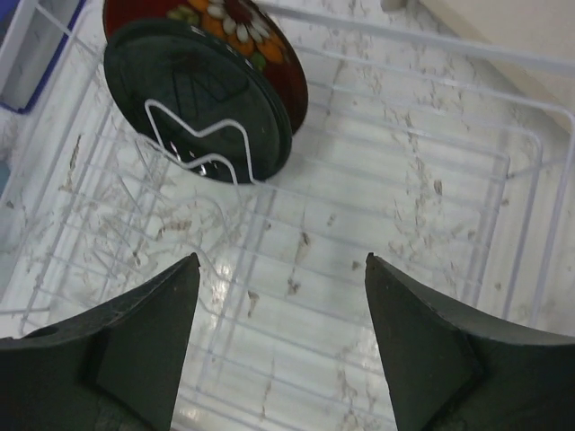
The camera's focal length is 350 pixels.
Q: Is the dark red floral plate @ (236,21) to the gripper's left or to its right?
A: left
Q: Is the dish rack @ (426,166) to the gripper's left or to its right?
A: right
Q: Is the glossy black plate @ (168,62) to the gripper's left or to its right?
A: left
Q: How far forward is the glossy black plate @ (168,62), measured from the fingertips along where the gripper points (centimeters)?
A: 14.0
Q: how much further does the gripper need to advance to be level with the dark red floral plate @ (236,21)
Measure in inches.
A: 5.9
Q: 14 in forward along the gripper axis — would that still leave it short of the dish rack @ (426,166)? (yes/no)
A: no
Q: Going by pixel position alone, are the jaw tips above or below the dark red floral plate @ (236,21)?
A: below
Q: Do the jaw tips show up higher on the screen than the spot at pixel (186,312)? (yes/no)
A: yes
